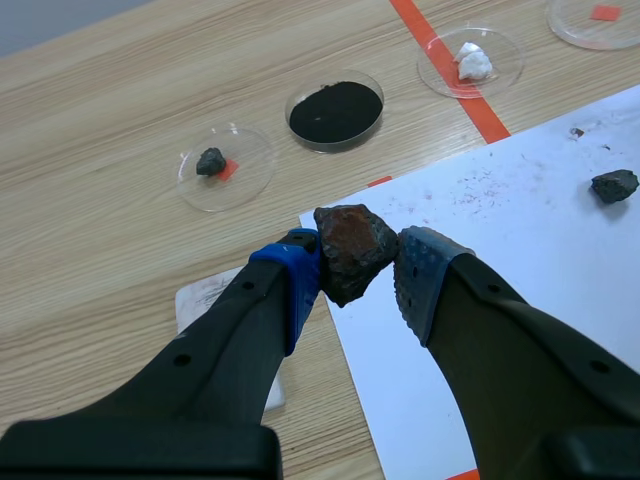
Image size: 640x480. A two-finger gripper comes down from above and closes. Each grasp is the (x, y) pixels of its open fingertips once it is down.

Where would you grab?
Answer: [[439, 69], [505, 66]]

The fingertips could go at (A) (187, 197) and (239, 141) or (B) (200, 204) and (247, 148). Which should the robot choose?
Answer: A

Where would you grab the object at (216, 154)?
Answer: [[187, 194], [239, 143]]

